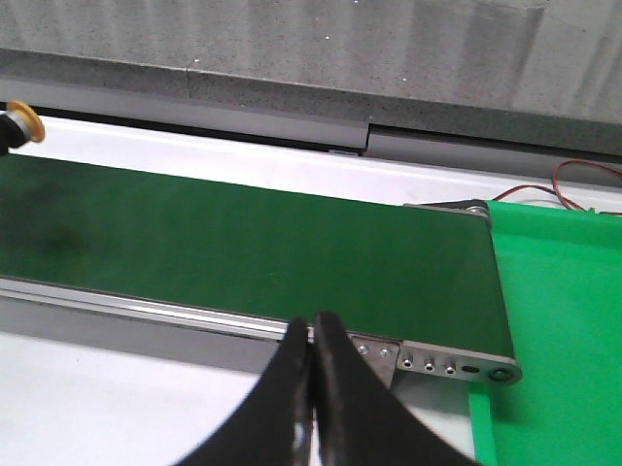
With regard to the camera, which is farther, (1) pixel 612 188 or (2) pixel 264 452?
(1) pixel 612 188

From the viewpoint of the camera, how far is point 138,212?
420 millimetres

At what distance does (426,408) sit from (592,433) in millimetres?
122

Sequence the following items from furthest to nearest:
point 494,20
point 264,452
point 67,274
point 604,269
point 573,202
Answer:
1. point 494,20
2. point 573,202
3. point 604,269
4. point 67,274
5. point 264,452

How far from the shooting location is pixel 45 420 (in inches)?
13.96

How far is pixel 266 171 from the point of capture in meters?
0.60

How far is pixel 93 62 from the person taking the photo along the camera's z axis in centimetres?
59.1

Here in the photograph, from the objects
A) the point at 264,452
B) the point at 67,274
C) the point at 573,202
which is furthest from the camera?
the point at 573,202

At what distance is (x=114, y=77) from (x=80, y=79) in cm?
4.6

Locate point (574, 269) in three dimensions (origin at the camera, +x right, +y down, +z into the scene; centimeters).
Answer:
(27.3, 4.9, 49.4)

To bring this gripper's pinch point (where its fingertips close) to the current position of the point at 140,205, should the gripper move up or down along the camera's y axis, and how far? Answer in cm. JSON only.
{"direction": "up", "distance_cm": 4.7}

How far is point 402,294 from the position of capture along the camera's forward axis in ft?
1.20

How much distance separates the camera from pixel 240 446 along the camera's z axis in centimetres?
6.4

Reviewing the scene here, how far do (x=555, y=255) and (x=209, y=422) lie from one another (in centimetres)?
38.2

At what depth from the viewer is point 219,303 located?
13.81 inches

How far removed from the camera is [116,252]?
382 mm

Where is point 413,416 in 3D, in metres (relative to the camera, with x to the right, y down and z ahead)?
(0.016, 0.029, 0.072)

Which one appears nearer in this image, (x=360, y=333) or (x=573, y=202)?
(x=360, y=333)

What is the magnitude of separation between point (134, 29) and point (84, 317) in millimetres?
441

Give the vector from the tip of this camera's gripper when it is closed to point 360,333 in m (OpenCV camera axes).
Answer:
(0.034, 0.047, 0.222)

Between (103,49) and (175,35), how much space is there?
0.10 m

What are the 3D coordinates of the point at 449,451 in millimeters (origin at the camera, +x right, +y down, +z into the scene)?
(18, 30, 62)

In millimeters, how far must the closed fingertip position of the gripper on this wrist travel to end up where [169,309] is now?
256

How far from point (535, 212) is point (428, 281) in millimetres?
208

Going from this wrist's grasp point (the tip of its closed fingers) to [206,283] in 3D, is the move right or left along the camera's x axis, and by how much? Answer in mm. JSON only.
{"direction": "left", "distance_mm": 80}

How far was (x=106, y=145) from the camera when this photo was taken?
62.5cm
